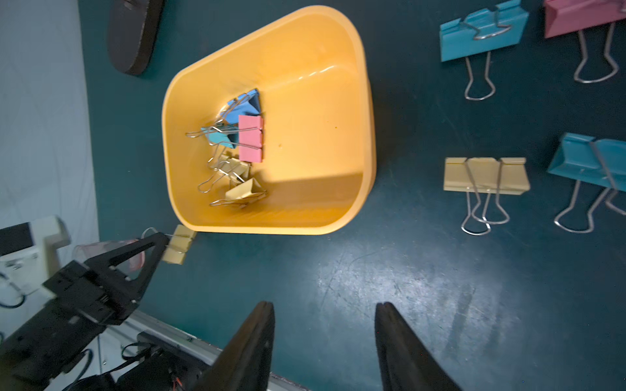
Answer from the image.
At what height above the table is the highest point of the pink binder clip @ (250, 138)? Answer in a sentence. The top of the pink binder clip @ (250, 138) is 2.3 cm above the table.
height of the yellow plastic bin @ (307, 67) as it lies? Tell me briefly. The yellow plastic bin @ (307, 67) rises 6.8 cm from the table.
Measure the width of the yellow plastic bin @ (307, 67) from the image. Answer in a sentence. From the image, the width of the yellow plastic bin @ (307, 67) is estimated at 16.4 cm.
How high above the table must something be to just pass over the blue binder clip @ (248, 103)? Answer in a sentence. Measured up from the table, the highest point of the blue binder clip @ (248, 103) is at 2.3 cm.
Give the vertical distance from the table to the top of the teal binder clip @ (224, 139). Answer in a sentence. The top of the teal binder clip @ (224, 139) is 3.7 cm above the table.
